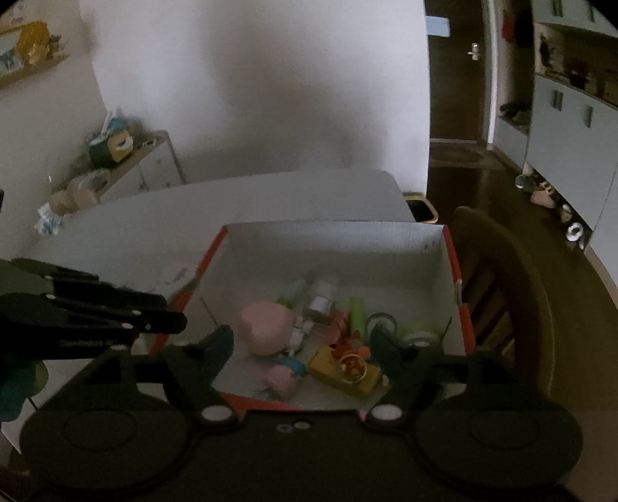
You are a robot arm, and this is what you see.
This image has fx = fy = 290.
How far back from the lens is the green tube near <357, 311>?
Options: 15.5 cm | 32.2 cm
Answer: 32.2 cm
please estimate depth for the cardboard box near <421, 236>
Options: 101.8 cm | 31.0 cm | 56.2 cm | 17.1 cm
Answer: 31.0 cm
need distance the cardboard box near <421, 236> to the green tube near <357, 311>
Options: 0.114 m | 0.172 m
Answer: 0.114 m
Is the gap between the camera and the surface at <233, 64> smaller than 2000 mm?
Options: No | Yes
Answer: Yes
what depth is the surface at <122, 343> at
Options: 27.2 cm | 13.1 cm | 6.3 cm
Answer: 13.1 cm
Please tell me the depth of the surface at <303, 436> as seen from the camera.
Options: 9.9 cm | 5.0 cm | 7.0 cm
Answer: 5.0 cm
